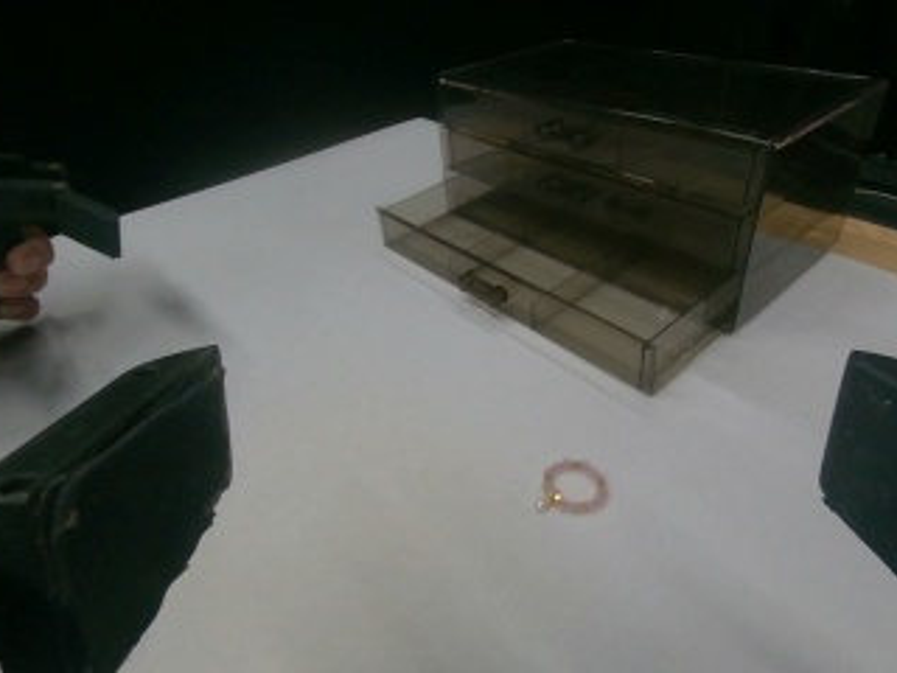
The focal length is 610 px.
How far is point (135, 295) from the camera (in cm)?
41.2
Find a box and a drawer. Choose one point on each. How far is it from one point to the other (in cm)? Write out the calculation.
Box: at (634, 206), depth ≈ 33.6 cm
Drawer: at (620, 298), depth ≈ 36.2 cm
Difference in the image plane ≈ 5.0 cm
Depth difference = 36.2 − 33.6 = 2.6 cm
Distance = √(difference in the image plane² + depth difference²) = √(5.0² + 2.6²) = 5.6 cm
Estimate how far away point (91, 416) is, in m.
0.07
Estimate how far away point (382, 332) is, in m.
0.35
